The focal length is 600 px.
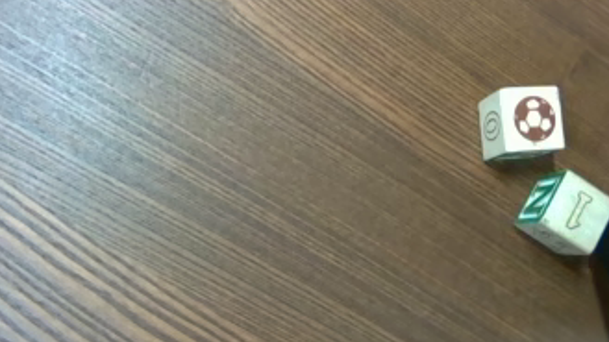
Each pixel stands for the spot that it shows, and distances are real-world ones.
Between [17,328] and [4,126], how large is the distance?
0.09 meters

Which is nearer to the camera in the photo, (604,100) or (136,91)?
(136,91)

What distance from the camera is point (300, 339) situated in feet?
0.91

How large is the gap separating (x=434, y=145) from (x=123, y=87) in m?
0.15

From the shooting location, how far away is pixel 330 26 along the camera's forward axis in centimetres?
30.2

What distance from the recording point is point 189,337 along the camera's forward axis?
0.899 feet

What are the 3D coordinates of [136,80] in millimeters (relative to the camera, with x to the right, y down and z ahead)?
(-77, -41, 289)

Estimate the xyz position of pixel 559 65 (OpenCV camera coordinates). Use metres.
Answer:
(0.135, -0.056, 0.312)

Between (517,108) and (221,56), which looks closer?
(517,108)

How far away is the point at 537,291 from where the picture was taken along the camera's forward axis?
29.3 centimetres

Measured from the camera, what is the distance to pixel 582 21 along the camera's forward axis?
0.32 meters

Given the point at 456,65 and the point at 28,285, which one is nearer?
the point at 28,285

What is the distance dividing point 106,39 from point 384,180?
0.477ft

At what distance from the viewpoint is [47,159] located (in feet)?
0.92

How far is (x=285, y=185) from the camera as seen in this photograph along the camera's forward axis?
0.946 feet

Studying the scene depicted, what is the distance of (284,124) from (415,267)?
3.70 inches

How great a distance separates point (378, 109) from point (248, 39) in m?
0.07

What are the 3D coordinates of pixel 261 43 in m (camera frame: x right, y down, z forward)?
(-0.020, -0.061, 0.297)

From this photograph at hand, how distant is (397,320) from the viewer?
0.28m

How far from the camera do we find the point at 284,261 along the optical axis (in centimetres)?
28.3

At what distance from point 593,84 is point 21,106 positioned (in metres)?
0.28
